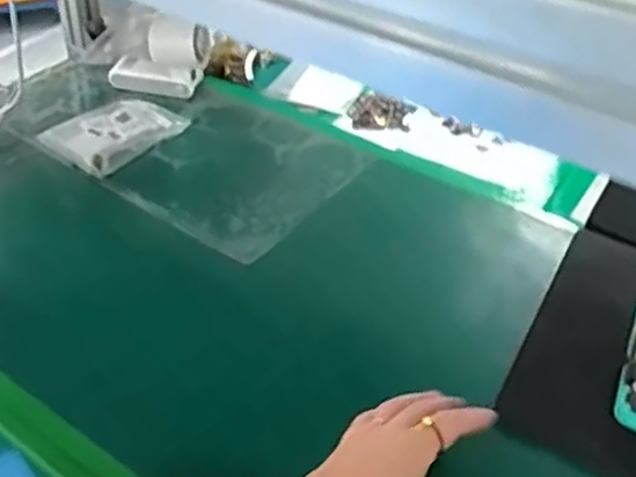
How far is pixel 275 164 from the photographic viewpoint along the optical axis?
29.33 inches

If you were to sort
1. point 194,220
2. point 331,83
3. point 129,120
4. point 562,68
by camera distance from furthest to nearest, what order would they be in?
point 331,83, point 129,120, point 194,220, point 562,68

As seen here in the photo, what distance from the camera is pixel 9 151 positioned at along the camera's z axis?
2.359 ft

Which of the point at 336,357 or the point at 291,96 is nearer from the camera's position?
the point at 336,357

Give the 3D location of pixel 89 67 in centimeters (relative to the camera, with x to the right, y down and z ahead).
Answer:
(-29.1, -21.8, 86.8)

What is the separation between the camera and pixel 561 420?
52.5 centimetres

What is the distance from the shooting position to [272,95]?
2.902 feet

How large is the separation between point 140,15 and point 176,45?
0.105 meters

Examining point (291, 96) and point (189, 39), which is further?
point (291, 96)

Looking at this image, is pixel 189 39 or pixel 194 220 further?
pixel 189 39

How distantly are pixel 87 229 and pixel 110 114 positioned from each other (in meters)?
0.146

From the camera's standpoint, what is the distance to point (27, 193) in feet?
2.233

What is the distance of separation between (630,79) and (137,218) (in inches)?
23.65

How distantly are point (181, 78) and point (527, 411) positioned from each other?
53.3cm

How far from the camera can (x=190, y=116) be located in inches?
31.56

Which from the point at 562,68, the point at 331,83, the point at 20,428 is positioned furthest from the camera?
the point at 331,83

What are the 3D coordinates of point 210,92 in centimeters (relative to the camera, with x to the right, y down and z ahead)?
(-13.4, -18.2, 85.2)

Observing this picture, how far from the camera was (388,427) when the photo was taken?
0.457m

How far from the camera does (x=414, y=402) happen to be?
484mm

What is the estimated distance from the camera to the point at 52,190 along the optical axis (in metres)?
0.693

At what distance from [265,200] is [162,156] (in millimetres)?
133

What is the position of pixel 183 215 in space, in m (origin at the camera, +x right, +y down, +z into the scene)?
(-0.134, -0.023, 0.688)

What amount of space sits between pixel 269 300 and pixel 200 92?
0.910 feet
